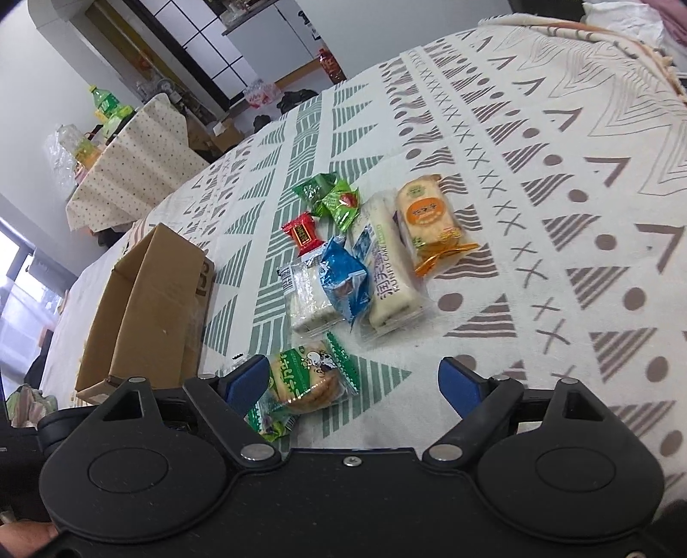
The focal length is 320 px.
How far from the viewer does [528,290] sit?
0.182 metres

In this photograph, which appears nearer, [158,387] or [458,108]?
[158,387]

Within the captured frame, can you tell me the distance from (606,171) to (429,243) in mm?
164

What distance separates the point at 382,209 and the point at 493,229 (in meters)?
0.090

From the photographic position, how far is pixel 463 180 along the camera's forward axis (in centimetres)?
26.5

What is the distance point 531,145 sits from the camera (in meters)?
0.238

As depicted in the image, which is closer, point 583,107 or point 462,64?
point 583,107

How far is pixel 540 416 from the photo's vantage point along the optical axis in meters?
0.078

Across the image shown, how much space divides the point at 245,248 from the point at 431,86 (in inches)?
13.15

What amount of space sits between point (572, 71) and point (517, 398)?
368 mm

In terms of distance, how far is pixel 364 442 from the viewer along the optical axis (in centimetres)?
19.0

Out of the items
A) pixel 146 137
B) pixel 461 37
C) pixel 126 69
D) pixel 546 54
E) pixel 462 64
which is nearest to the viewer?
pixel 546 54

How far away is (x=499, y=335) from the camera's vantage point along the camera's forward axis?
0.180 m

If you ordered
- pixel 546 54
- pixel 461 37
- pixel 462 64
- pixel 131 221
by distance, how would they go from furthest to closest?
pixel 131 221 > pixel 461 37 > pixel 462 64 > pixel 546 54

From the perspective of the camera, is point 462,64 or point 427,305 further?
point 462,64

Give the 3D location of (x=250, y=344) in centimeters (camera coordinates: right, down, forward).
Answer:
(-9.5, 5.9, 28.6)

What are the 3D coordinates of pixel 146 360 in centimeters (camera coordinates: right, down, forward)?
(-18.9, 7.3, 24.4)

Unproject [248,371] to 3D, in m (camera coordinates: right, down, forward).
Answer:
(-0.039, 0.033, 0.112)

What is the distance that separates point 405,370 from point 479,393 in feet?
0.367

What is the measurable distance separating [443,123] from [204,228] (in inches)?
16.18

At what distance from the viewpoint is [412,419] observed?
0.183 meters

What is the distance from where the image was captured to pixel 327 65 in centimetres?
154.0

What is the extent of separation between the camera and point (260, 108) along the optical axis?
226.2 cm
